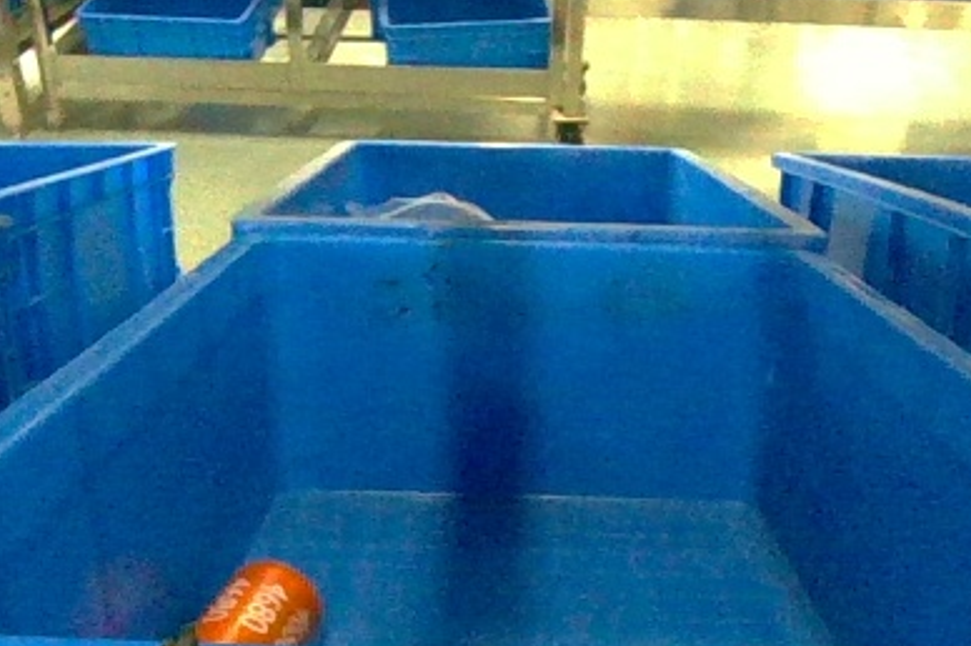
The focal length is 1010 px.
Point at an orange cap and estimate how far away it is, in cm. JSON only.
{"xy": [271, 604], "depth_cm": 41.9}
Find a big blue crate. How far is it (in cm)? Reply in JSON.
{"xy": [944, 234], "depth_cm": 64.6}
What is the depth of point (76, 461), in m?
0.311
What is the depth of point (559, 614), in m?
0.501
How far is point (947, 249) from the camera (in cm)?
64.7
